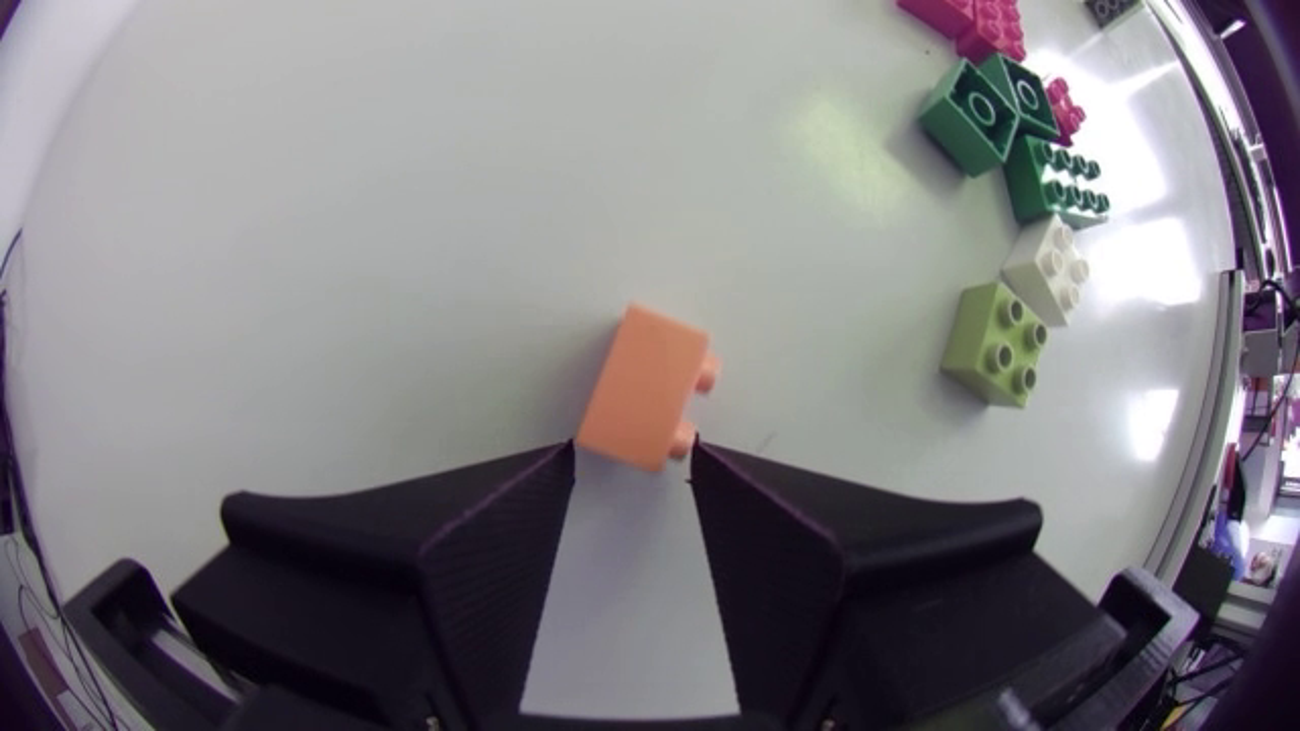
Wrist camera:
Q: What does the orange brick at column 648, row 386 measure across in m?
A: 0.019 m
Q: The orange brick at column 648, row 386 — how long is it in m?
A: 0.031 m
